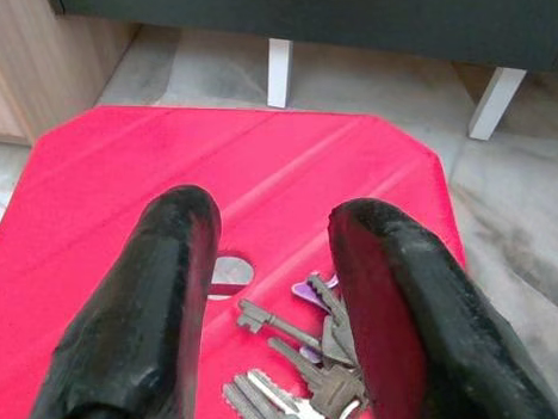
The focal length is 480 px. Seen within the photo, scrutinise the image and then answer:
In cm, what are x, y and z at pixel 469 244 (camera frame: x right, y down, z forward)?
(32.0, 5.9, 82.3)

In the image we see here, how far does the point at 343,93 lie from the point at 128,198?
0.844 metres

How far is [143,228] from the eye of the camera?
75 mm

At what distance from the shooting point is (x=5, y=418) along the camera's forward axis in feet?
0.636

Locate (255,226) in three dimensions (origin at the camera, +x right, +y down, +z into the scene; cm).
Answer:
(-1.3, 0.9, 26.5)

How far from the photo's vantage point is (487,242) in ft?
2.721

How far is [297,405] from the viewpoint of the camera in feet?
0.641

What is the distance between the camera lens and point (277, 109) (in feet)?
3.243

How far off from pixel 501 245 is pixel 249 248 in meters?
0.695

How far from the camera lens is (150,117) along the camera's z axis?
12.68 inches

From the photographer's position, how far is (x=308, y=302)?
0.232m

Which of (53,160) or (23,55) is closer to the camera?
(53,160)

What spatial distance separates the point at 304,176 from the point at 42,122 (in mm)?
648

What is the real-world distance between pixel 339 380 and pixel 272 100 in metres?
0.804

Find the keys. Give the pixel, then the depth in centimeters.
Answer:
(305, 406), 19.5 centimeters

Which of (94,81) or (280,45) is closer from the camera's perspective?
(280,45)

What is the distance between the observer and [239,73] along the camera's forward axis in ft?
3.624

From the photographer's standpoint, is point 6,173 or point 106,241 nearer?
point 106,241
